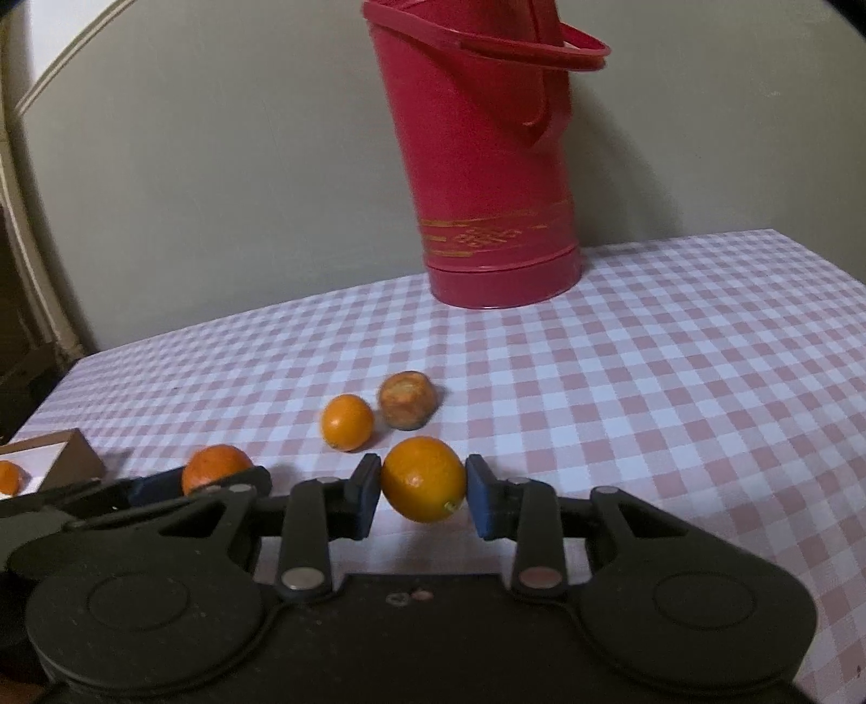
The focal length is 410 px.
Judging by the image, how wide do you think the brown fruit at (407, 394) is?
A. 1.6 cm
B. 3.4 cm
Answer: B.
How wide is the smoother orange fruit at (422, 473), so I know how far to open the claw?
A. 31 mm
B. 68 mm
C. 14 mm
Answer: A.
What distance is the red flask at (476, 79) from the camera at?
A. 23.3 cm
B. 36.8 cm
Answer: A.
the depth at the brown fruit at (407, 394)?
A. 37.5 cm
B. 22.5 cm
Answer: B.
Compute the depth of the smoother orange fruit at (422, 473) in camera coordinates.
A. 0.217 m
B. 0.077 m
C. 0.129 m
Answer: C.
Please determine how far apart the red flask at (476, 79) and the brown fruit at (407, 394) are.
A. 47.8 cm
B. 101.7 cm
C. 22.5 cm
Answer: C.
